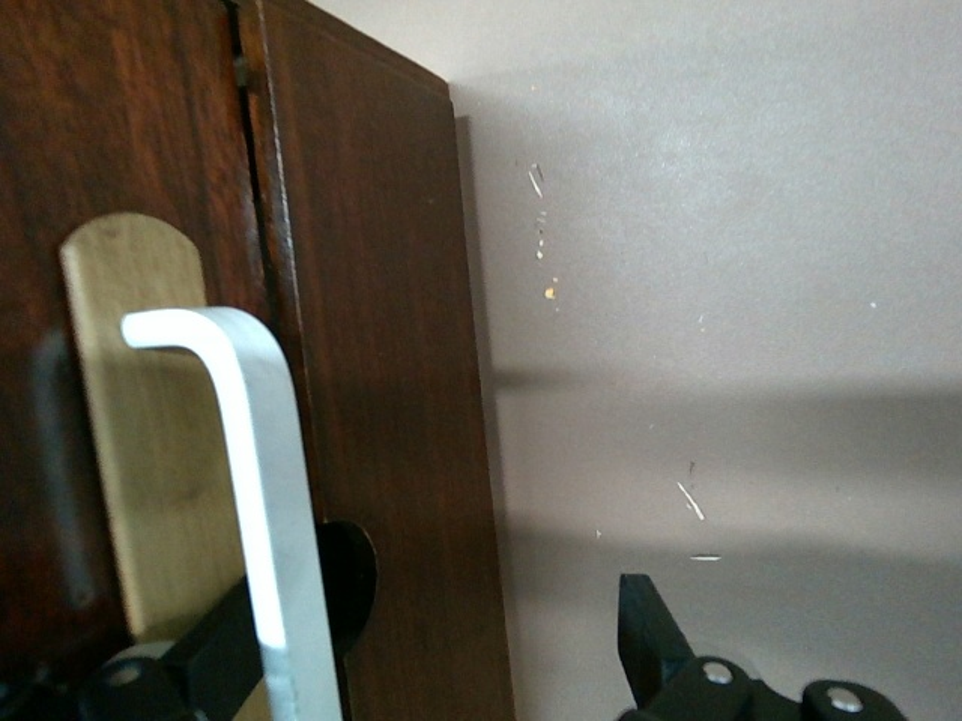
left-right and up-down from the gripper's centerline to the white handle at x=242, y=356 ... 34 millimetres left, 69 millimetres up
